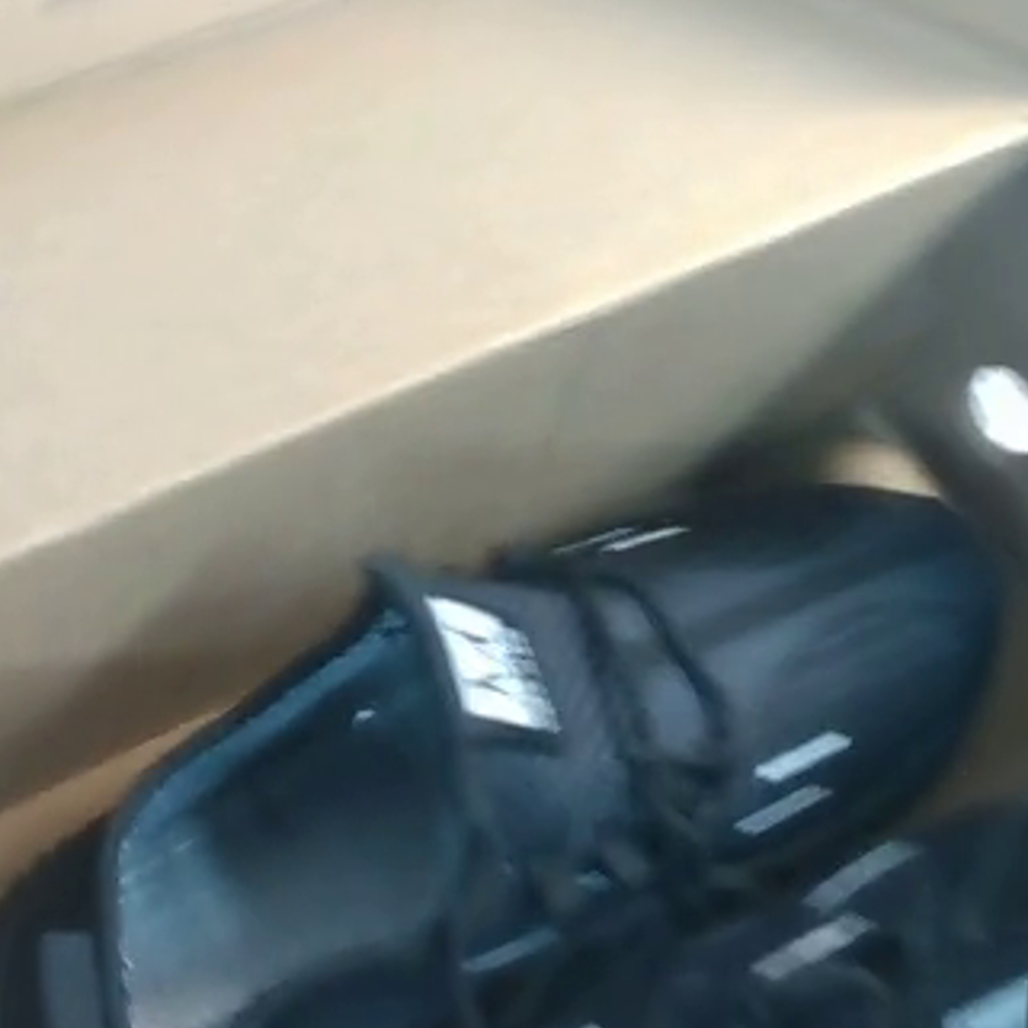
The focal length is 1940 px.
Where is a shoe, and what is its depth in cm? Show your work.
Position in the image: (626, 725)
Edges: (357, 615), (582, 980)
Apparent span = sqrt((582 - 357)**2 + (980 - 615)**2) = 429 px
Actual span ~ 9.5 cm
Depth = focal length * actual span / apparent span = 1940 * 9.5 / 429 = 43.0 cm
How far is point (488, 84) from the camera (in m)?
0.506
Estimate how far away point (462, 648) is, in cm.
39.6
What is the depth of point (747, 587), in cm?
45.0
